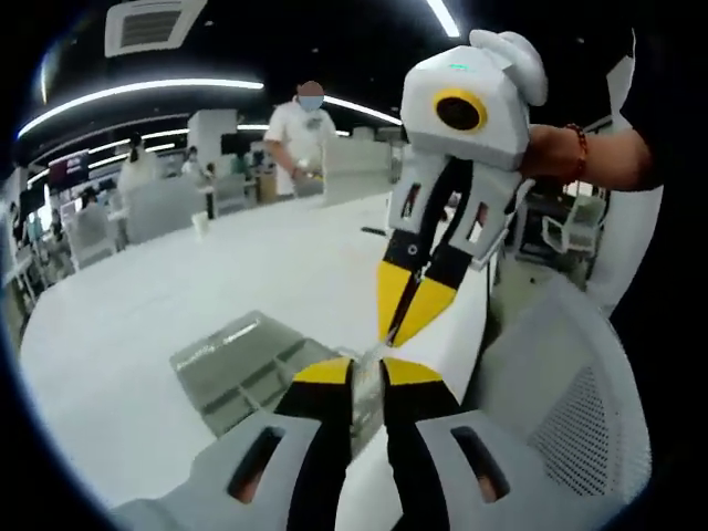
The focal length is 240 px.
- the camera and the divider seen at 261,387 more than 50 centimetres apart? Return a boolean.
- false
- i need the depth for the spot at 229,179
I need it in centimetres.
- It's roughly 246.0 centimetres from the lens.
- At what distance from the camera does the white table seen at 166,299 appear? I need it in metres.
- 0.369 metres, roughly.
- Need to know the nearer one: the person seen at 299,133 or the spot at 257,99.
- The person seen at 299,133, it seems.
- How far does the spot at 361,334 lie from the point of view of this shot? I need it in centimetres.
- Looks like 34.3 centimetres.
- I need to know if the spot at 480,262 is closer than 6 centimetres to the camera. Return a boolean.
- false
